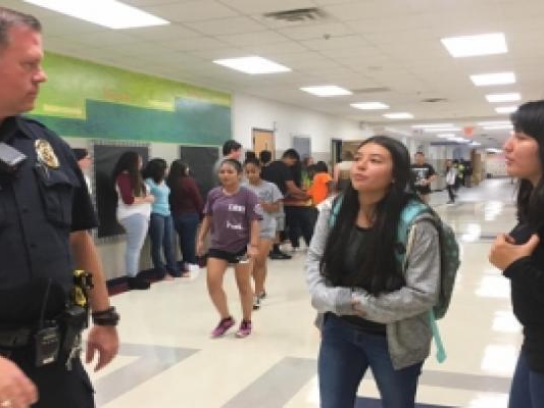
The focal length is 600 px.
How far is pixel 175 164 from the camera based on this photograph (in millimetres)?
7962

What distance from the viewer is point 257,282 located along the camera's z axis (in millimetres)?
5819

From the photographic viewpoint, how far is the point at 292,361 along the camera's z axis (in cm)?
408

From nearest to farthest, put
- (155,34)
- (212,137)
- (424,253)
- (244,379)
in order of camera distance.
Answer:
(424,253), (244,379), (155,34), (212,137)

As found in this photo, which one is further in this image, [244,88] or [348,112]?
[348,112]

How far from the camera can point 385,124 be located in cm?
2016

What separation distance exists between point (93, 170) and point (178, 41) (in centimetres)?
185

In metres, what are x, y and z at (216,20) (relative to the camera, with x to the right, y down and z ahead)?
(-0.53, -1.76, 5.72)

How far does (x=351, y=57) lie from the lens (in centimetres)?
789

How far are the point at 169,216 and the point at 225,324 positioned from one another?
10.3 feet

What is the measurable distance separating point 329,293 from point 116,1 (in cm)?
388

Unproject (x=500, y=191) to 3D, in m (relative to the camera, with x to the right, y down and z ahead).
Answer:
(10.26, -0.57, 27.02)

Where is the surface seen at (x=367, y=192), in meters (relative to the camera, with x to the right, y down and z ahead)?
(0.34, -0.04, 2.15)

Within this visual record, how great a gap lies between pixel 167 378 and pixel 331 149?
12924mm

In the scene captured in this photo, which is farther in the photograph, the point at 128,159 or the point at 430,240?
the point at 128,159

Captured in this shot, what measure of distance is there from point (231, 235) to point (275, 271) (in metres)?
3.18

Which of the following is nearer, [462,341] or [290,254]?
[462,341]

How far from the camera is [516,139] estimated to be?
1797mm

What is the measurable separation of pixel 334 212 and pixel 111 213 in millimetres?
5487

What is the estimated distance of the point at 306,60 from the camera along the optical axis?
8.00 meters

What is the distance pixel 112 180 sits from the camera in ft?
23.1

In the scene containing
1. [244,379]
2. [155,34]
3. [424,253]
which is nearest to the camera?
[424,253]

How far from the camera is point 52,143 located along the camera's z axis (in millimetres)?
1581
